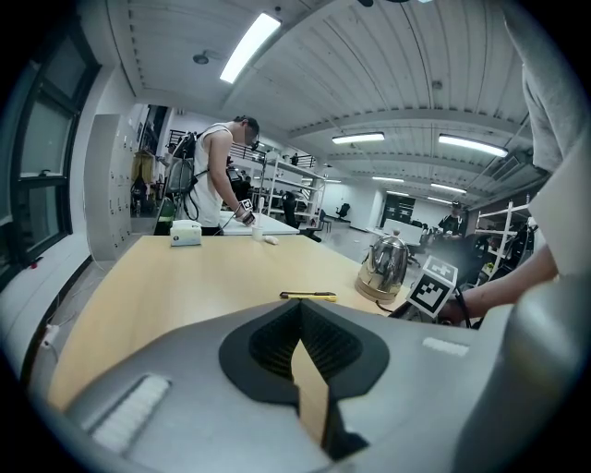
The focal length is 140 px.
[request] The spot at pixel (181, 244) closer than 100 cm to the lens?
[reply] yes
